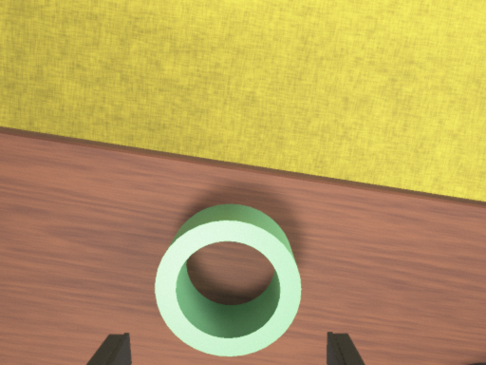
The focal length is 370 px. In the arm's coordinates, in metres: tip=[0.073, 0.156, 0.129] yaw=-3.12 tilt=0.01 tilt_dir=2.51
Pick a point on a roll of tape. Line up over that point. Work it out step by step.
Roll of tape: at (221, 319)
Spot straight below the gripper: (237, 230)
Offset right in the image ≈ -0.013 m
Offset up in the image ≈ -0.067 m
Image right, in the arm's axes = (cos(yaw), sin(yaw)) = (cos(-3.12), sin(-3.12)) = (-1.000, -0.022)
Image up, in the arm's axes = (-sin(yaw), cos(yaw)) = (0.022, -1.000)
Move = offset right * image right + offset up * image up = -0.013 * (-1.000, -0.022) + (-0.067) * (0.022, -1.000) = (0.012, 0.067) m
Goal = tip + move = (0.073, 0.156) + (0.012, 0.067) = (0.085, 0.223) m
Distance to move = sqrt(0.012^2 + 0.067^2) = 0.068 m
Lined up before the move (within 0.02 m)? 0.068 >= 0.02, so no
